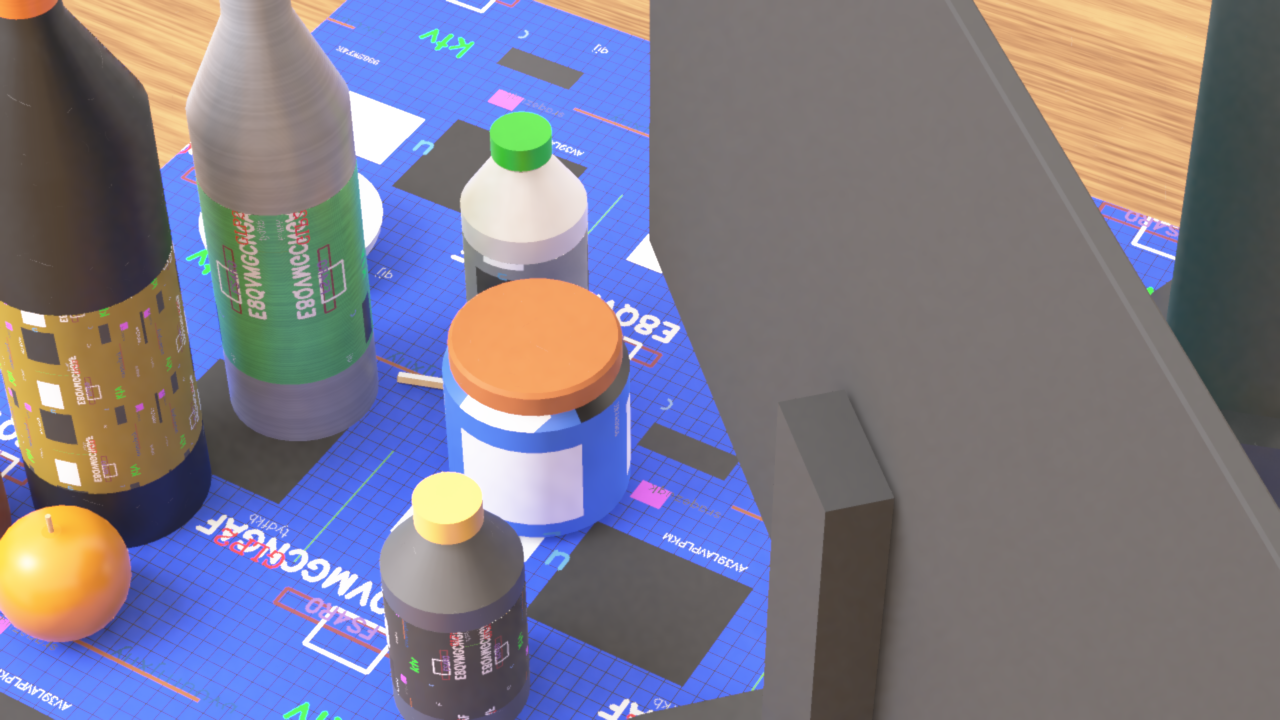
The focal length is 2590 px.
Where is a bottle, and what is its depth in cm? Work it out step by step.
Pixel: (455, 607)
Endpoints: (383, 600), (525, 593)
Apparent size = sqrt((525 - 383)^2 + (600 - 593)^2) = 142 px
Physical size ≈ 6.1 cm
Depth = focal length * physical size / apparent size = 2590 * 6.1 / 142 = 111.3 cm
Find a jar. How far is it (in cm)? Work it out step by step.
Pixel: (539, 404)
Endpoints: (535, 279), (537, 536)
Apparent size = sqrt((537 - 535)^2 + (536 - 279)^2) = 257 px
Physical size ≈ 12.3 cm
Depth = focal length * physical size / apparent size = 2590 * 12.3 / 257 = 124.0 cm
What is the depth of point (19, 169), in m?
1.087
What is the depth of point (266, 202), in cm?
119.2
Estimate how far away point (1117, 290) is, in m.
0.661
